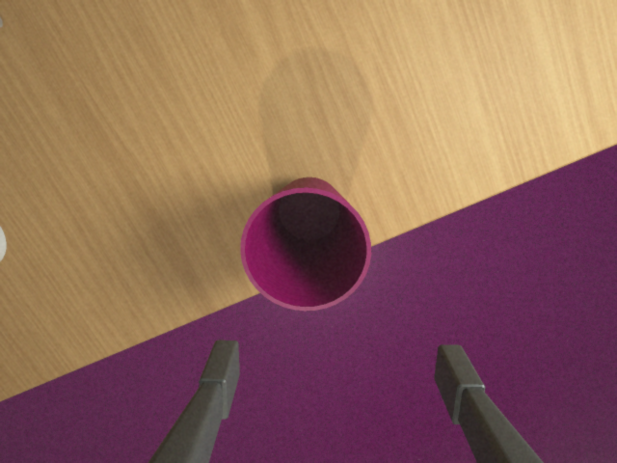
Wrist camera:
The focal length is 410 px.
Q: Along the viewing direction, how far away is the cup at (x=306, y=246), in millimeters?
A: 366 mm.
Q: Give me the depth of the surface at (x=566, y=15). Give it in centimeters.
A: 32.1 cm.
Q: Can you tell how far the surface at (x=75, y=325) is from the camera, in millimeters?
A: 416 mm.
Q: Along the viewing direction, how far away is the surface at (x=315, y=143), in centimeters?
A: 35.5 cm.
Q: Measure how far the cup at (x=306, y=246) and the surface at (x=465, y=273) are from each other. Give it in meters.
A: 0.974 m.
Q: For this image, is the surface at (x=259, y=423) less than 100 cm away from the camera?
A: No.
